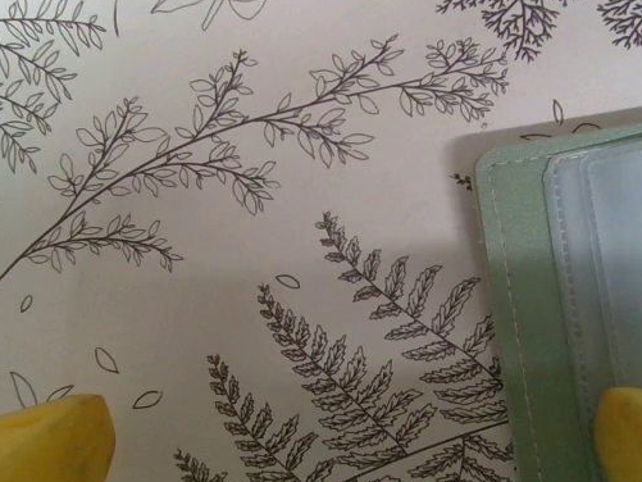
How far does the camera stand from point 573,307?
0.318 ft

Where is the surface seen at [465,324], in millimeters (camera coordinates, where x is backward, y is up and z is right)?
(-100, -17, 29)

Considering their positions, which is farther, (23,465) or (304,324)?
(304,324)

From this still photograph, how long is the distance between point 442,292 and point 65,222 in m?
0.083

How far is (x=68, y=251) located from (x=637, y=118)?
4.86 inches

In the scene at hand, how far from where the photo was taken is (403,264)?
102 millimetres

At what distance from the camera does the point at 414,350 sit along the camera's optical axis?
0.101 m

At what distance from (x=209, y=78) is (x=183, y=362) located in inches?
2.40

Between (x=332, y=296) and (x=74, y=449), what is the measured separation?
0.171 ft

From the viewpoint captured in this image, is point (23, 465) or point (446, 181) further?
point (446, 181)

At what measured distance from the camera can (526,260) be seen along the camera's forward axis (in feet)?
0.324

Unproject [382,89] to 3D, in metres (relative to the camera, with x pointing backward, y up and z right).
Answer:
(-0.104, 0.032, 0.013)

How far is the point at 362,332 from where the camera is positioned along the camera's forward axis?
0.336ft

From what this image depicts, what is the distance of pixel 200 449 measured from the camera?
10.5cm

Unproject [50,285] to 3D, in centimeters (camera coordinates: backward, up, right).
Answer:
(-11.1, -1.0, -5.9)

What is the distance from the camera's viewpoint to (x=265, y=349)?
105mm

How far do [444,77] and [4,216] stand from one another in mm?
101

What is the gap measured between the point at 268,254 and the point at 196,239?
0.016 meters

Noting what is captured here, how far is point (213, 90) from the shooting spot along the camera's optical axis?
0.109 metres

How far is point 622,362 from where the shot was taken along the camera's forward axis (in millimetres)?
95

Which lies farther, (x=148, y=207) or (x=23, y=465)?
(x=148, y=207)
